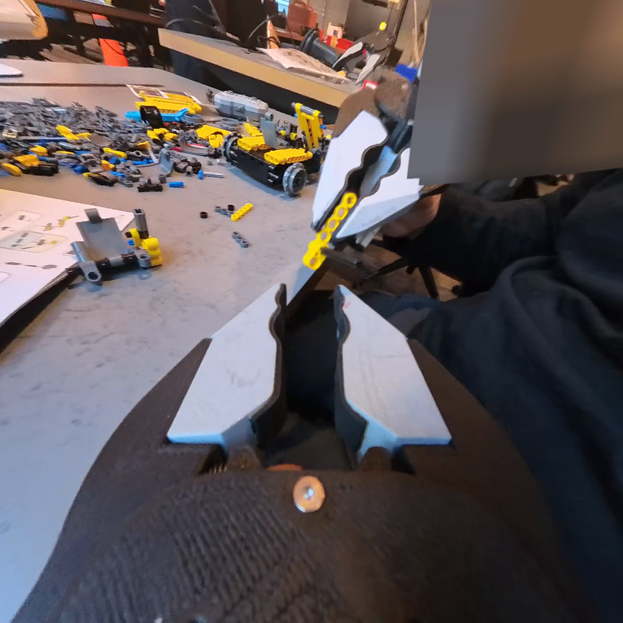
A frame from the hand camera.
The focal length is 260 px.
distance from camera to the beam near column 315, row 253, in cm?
14.1

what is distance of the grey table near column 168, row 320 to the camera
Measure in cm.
17.5

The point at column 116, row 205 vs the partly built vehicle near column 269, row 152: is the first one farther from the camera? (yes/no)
No.

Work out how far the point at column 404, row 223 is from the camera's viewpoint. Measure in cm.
26.4

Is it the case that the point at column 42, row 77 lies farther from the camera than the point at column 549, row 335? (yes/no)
Yes.

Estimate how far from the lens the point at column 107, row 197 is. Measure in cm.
25.7

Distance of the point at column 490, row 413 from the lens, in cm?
16.2

